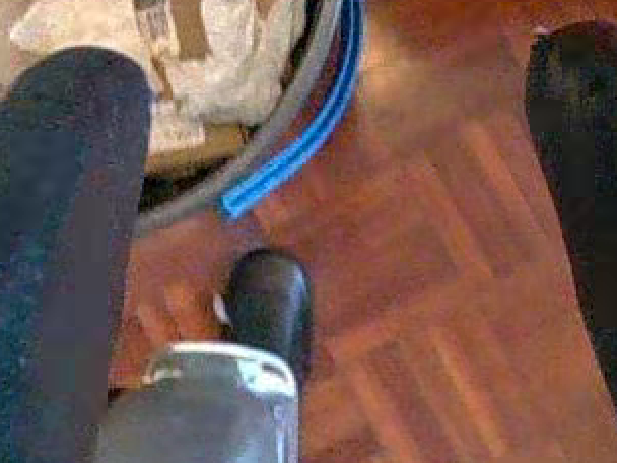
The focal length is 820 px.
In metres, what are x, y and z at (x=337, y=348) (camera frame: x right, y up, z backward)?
(0.023, -0.090, -0.647)

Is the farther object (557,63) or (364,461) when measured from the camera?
(364,461)

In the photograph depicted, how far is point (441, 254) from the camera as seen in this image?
627 millimetres

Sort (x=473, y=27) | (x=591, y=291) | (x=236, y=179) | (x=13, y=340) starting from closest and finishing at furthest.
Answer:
(x=13, y=340) → (x=591, y=291) → (x=236, y=179) → (x=473, y=27)

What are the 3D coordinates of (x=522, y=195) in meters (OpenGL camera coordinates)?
(0.165, 0.027, -0.626)

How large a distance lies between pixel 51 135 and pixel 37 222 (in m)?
0.012

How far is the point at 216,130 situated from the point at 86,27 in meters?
0.101

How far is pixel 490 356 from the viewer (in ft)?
2.059

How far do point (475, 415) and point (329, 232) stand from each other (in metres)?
0.177

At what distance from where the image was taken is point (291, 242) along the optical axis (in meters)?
0.644

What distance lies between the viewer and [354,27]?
1.861 ft

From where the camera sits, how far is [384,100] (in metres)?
0.623

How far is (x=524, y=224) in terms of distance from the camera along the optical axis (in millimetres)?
622

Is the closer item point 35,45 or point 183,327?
point 35,45

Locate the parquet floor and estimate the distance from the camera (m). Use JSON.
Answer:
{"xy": [477, 287], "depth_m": 0.624}

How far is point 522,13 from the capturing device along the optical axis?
60.8cm

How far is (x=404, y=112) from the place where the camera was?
623 mm

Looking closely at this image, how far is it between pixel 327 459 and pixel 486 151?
271mm
